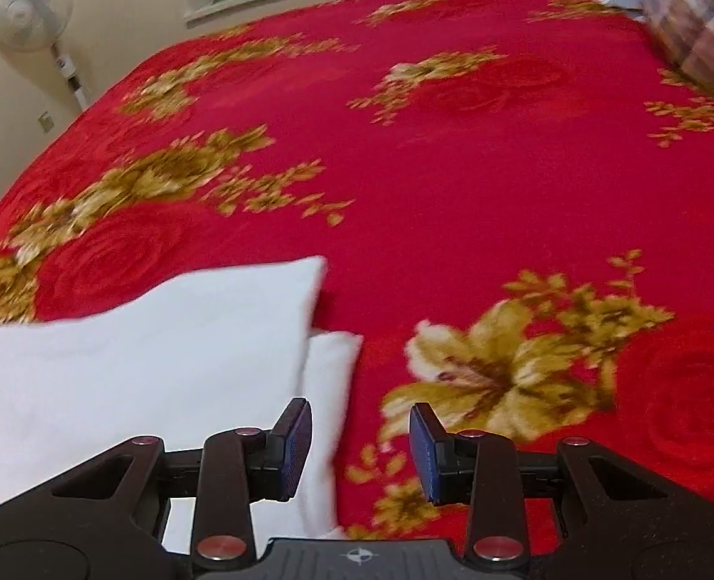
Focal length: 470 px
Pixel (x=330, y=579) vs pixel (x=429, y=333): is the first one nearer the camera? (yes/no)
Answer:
Yes
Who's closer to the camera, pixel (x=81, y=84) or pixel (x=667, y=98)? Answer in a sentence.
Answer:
Depth-wise, of pixel (x=81, y=84) and pixel (x=667, y=98), the nearer is pixel (x=667, y=98).
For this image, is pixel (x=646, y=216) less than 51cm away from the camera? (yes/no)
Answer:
Yes
